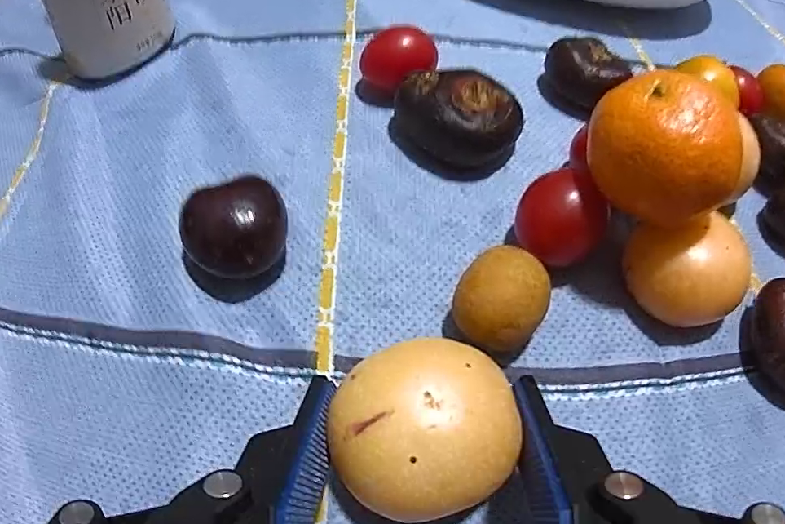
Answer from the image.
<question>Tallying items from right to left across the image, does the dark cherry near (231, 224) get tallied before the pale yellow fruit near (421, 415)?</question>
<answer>no</answer>
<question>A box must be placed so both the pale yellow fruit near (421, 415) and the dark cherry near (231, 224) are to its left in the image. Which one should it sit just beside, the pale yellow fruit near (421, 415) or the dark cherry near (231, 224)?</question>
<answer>the pale yellow fruit</answer>
